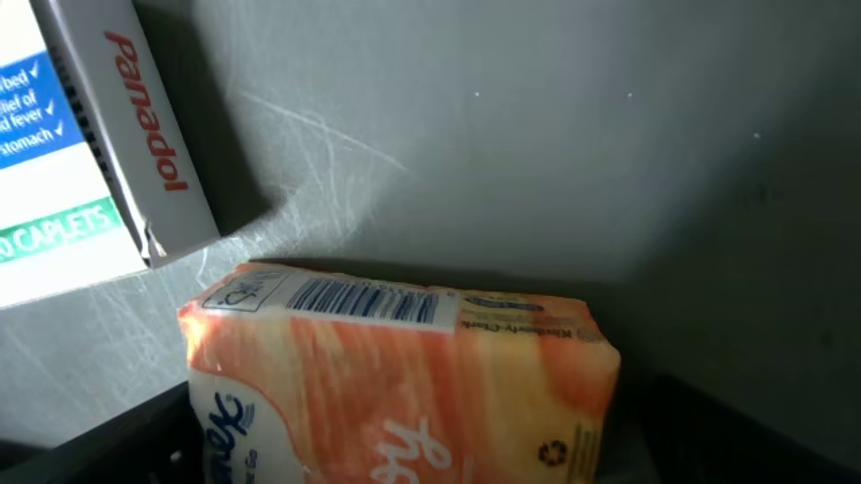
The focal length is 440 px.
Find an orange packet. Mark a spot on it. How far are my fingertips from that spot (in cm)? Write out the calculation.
Where the fingertips would meet: at (429, 397), depth ≈ 9.5 cm
Orange packet: at (369, 381), depth ≈ 7.1 cm
Forward = object depth - fingertip depth = 7.1 - 9.5 = -2.4 cm
Right of the fingertips ≈ -1.0 cm
Down from the fingertips ≈ -1.1 cm
Distance = √(forward² + right² + down²) = √((-2.4)² + (-1.0)² + (-1.1)²) = 2.8 cm
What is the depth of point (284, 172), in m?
0.088
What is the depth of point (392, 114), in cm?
8.4
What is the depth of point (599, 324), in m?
0.090
